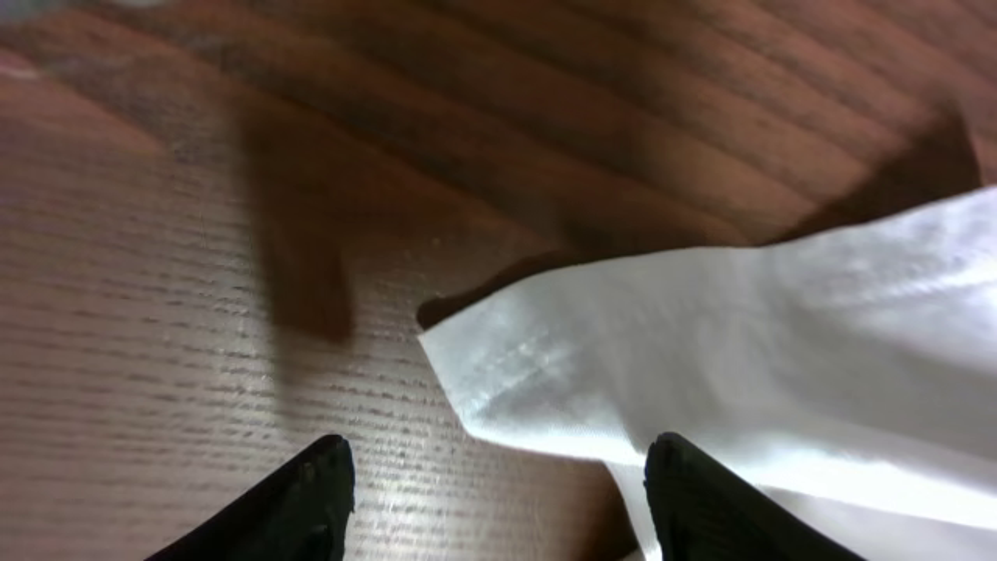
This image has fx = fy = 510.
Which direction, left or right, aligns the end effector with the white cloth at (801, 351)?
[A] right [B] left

A

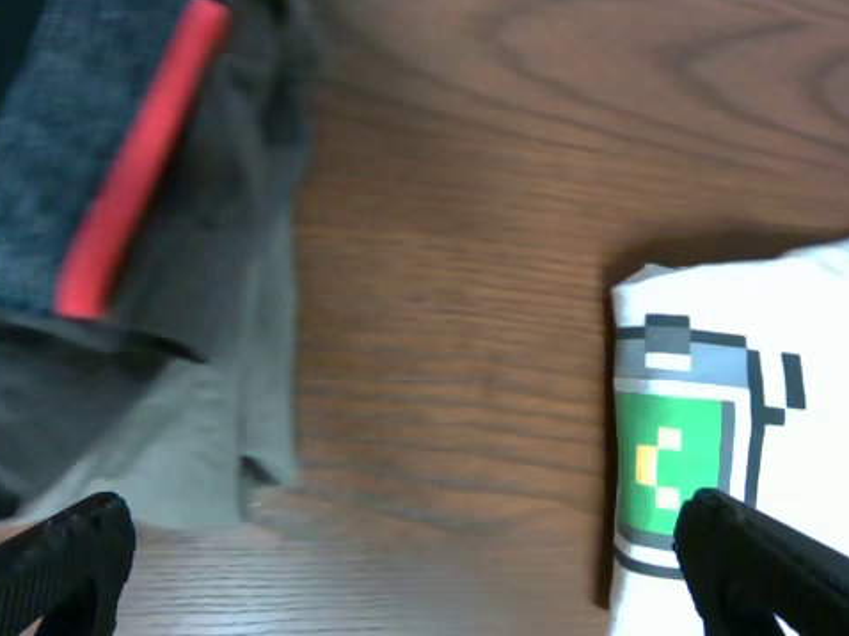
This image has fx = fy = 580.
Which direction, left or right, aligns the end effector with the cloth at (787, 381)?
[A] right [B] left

A

